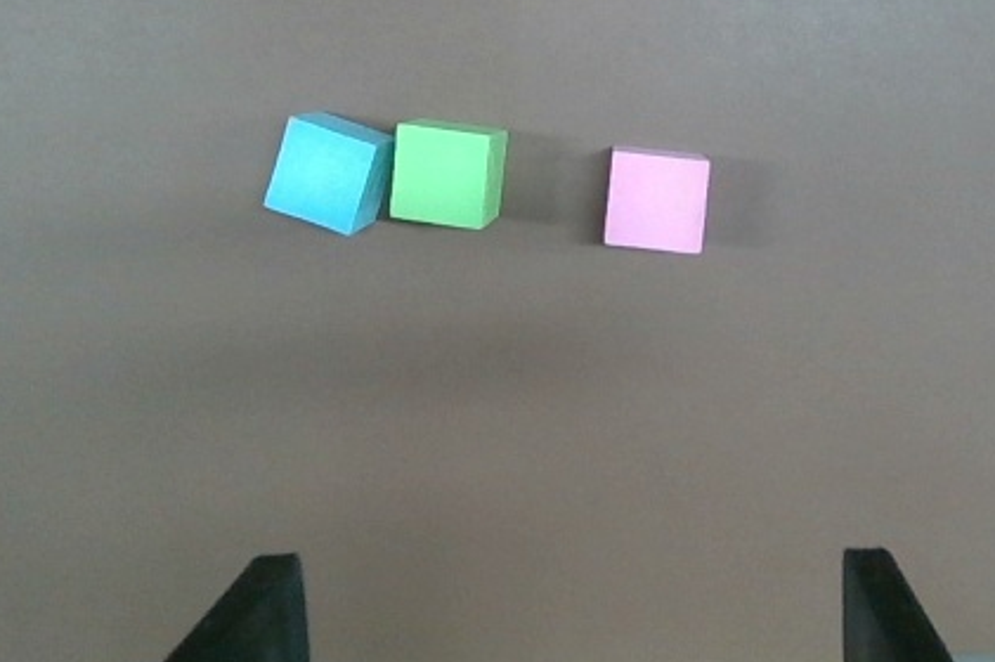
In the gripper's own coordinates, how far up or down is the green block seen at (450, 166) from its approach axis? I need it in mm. up by 52 millimetres
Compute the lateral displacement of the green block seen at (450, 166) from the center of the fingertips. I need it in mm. left by 102 millimetres
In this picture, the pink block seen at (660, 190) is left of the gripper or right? right
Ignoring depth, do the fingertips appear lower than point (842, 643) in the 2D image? no
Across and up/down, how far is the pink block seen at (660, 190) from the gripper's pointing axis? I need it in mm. right by 30 millimetres, up by 37 millimetres
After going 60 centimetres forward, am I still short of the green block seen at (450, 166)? no
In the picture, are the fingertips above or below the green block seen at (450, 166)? below
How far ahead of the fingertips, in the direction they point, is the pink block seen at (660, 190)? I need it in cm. roughly 42 centimetres
